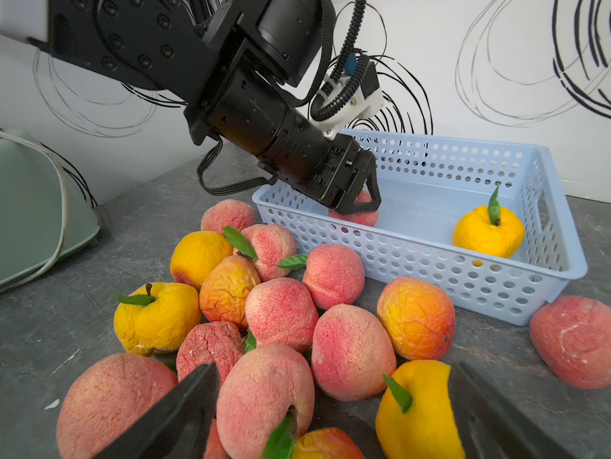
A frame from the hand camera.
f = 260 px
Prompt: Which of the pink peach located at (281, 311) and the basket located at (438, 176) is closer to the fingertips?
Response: the pink peach

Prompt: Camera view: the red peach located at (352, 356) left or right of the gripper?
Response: right

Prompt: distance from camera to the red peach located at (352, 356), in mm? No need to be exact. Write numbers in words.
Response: one hundred eighty-three millimetres

